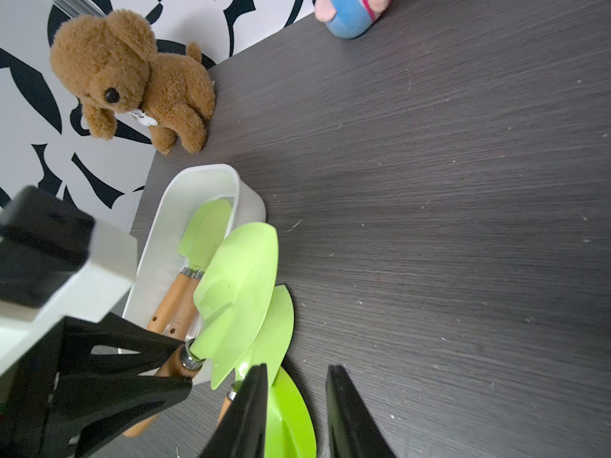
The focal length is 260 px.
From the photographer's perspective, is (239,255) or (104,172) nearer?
(239,255)

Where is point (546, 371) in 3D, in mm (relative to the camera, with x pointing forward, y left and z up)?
(161, -150, -83)

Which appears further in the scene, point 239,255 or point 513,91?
point 513,91

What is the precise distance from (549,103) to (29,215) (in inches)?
12.50

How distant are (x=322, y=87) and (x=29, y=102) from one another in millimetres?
550

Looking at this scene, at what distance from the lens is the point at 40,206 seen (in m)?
0.09

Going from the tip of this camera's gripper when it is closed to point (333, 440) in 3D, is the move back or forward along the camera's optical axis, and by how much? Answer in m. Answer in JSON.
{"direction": "back", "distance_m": 0.022}

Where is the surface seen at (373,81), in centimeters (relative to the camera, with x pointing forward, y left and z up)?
(30.1, -7.9, 16.0)

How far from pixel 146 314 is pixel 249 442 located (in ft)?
1.10

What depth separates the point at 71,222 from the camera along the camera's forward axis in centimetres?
9.6

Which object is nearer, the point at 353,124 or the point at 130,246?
the point at 130,246

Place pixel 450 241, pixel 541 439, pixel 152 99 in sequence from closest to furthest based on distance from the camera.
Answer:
pixel 541 439, pixel 450 241, pixel 152 99

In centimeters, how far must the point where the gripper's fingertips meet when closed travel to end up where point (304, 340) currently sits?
16.8

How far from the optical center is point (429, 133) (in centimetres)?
24.7

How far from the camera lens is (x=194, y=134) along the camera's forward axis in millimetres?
456

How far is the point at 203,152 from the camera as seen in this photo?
0.47 metres

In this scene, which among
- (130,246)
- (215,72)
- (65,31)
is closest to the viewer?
(130,246)

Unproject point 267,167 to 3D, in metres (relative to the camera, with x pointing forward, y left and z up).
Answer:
(0.360, 0.054, 0.080)

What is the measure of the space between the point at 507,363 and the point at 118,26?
1.861 ft

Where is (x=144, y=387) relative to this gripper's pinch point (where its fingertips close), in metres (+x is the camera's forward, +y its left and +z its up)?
(0.055, 0.094, -0.036)

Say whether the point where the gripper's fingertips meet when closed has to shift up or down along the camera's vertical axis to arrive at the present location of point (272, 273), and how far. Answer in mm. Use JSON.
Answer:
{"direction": "up", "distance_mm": 26}

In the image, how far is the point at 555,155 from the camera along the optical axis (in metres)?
0.19

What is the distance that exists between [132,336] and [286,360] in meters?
0.15

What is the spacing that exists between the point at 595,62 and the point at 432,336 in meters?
0.22

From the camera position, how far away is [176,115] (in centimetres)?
44.6

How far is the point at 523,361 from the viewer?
0.552ft

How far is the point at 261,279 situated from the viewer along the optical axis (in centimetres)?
15.8
